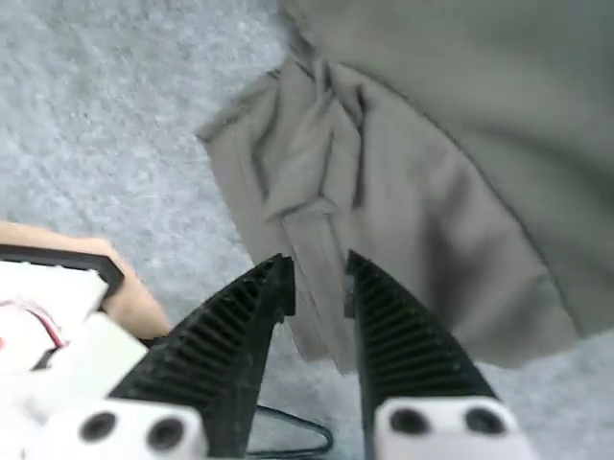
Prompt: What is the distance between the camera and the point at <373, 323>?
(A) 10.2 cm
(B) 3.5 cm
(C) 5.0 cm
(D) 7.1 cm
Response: (A)

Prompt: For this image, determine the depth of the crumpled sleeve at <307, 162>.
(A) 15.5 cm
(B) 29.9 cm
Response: (A)

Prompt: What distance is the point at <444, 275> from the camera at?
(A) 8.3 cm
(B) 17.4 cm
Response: (B)

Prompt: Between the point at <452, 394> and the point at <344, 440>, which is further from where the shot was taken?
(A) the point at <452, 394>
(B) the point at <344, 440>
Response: (B)

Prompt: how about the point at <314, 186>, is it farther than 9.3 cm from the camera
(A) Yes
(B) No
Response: (A)

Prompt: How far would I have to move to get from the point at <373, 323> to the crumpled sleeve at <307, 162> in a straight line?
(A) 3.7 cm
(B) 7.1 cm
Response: (B)

